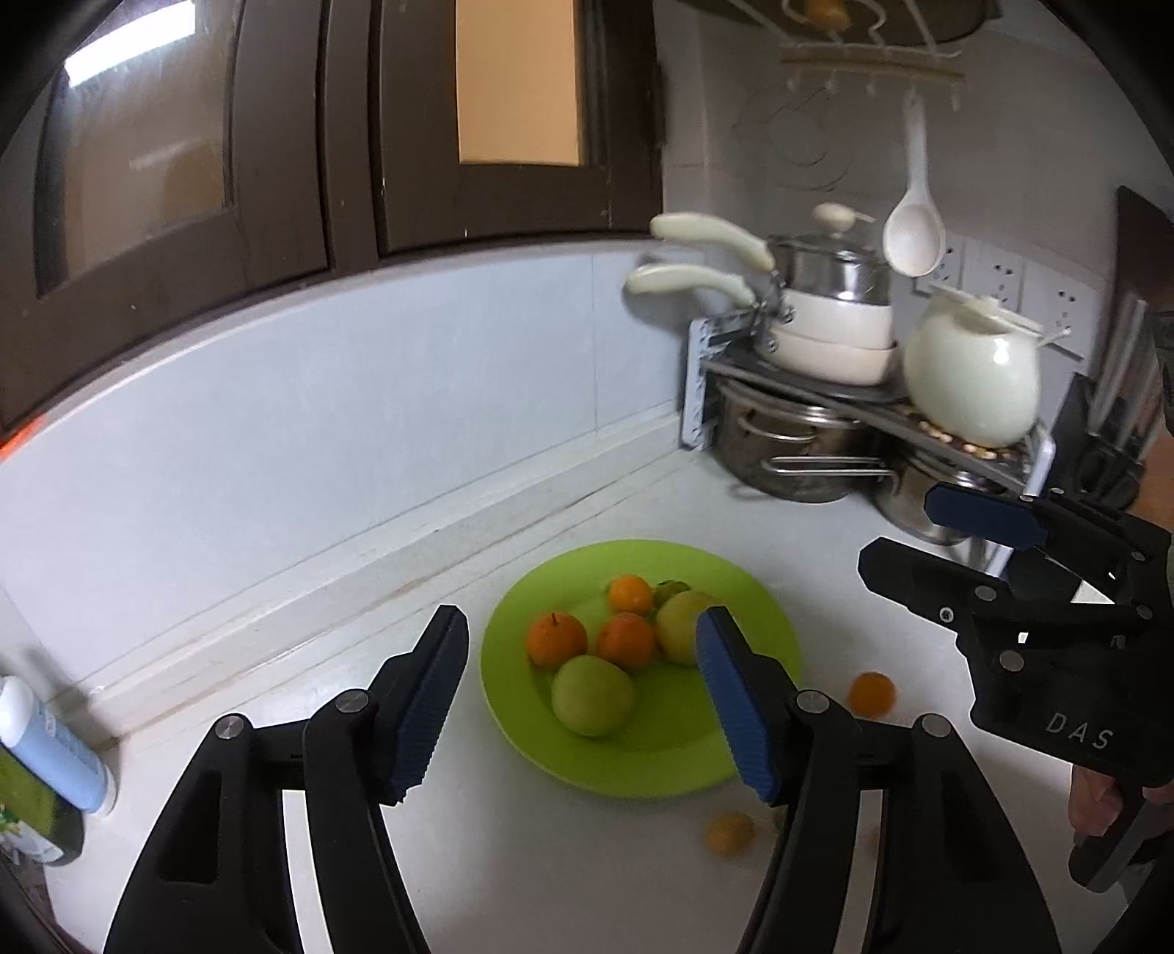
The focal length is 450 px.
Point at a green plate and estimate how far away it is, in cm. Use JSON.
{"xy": [670, 750], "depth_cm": 23.1}
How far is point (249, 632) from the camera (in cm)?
27.0
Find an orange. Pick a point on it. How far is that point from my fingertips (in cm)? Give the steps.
Where the fingertips would meet: at (581, 615), depth ≈ 13.1 cm
Orange: at (556, 637), depth ≈ 27.8 cm
Forward = object depth - fingertip depth = 27.8 - 13.1 = 14.7 cm
Right of the fingertips ≈ -1.6 cm
Down from the fingertips ≈ 5.4 cm
Distance = √(forward² + right² + down²) = √(14.7² + (-1.6)² + 5.4²) = 15.7 cm
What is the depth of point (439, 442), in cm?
35.0
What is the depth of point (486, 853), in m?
0.19
